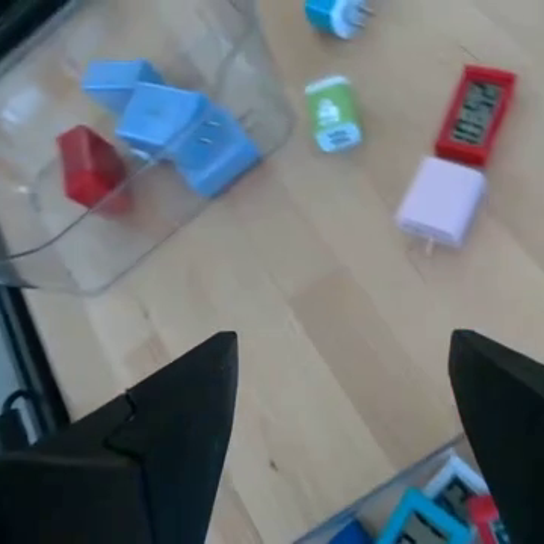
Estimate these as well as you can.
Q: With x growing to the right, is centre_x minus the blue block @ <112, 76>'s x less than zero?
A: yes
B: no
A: B
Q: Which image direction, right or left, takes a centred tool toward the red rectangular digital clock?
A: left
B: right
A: B
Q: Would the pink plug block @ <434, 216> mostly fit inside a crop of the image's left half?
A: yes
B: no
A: B
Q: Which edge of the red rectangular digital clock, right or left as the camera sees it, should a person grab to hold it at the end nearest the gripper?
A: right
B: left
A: B
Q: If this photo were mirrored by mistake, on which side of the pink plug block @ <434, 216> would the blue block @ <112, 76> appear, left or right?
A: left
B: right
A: B
